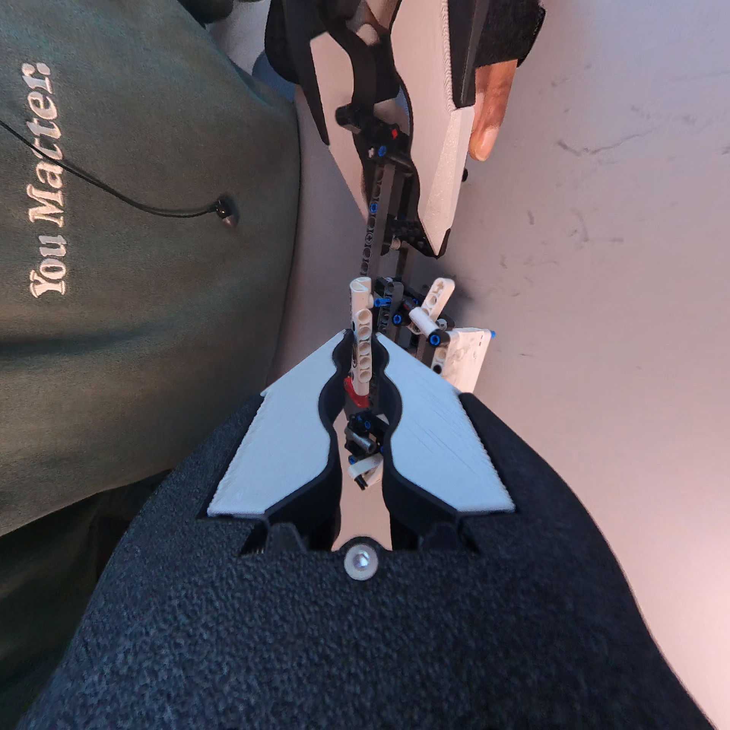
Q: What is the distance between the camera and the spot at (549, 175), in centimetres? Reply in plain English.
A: In camera coordinates, the spot at (549, 175) has a depth of 17.5 cm.
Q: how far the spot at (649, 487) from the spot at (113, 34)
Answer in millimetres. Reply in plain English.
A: The spot at (649, 487) and the spot at (113, 34) sit about 423 mm from each other.
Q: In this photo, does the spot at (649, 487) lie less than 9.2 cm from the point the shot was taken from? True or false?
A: false
